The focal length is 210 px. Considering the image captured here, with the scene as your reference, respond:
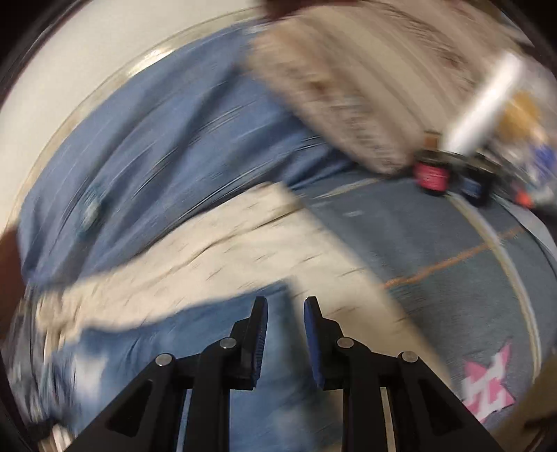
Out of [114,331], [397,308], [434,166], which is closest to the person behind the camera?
[397,308]

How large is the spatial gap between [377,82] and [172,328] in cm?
39.0

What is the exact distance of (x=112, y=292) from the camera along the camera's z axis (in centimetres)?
35.1

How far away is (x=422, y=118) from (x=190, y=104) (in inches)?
16.35

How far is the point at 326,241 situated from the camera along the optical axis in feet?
0.786

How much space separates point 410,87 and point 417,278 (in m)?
0.251

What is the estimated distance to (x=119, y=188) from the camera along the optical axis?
1.205ft

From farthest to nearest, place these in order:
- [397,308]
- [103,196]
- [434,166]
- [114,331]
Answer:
1. [103,196]
2. [114,331]
3. [434,166]
4. [397,308]

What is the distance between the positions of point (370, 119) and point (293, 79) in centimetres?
11.3

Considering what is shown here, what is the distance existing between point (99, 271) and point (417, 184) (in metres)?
0.709

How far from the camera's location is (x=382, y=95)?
20.4 centimetres

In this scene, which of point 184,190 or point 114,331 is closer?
point 114,331

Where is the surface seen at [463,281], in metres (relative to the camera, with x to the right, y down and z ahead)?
(0.172, 0.035, 0.147)

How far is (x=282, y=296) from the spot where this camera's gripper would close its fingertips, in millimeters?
69

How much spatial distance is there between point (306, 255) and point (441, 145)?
0.781 feet

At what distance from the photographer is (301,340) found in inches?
6.39

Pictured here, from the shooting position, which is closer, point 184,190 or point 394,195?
point 394,195

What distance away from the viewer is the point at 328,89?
0.212 m

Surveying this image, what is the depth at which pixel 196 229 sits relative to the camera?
0.343 metres

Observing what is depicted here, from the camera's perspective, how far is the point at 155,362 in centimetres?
6.2

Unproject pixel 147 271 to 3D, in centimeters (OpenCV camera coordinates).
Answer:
(-25.3, 5.0, 34.1)

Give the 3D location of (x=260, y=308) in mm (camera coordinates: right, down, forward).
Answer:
(-12, 34, 110)

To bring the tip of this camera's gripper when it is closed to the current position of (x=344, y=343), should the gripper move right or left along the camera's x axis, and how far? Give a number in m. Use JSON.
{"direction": "right", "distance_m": 0.024}

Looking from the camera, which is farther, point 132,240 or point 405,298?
point 132,240

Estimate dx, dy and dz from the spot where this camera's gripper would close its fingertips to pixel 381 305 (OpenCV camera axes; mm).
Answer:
(84, 15, 36)

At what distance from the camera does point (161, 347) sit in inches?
7.15

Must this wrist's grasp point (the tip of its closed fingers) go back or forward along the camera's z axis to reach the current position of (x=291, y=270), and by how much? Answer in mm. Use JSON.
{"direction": "forward", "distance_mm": 98}
